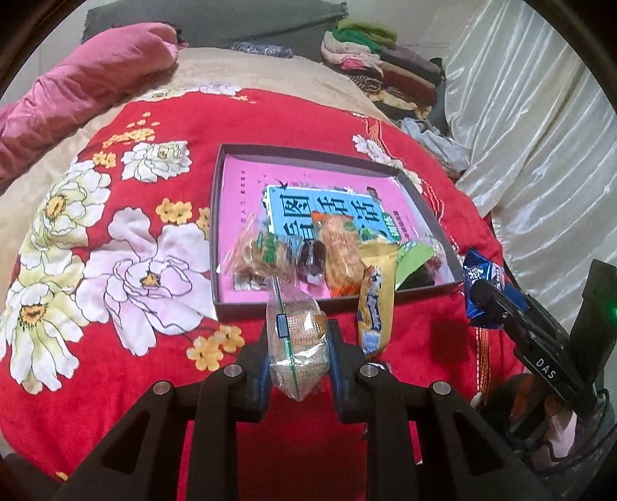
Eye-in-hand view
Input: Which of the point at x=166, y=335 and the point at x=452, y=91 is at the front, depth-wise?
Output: point at x=166, y=335
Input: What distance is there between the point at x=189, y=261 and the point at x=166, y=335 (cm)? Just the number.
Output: 8.0
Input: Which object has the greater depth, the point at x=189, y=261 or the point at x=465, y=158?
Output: point at x=465, y=158
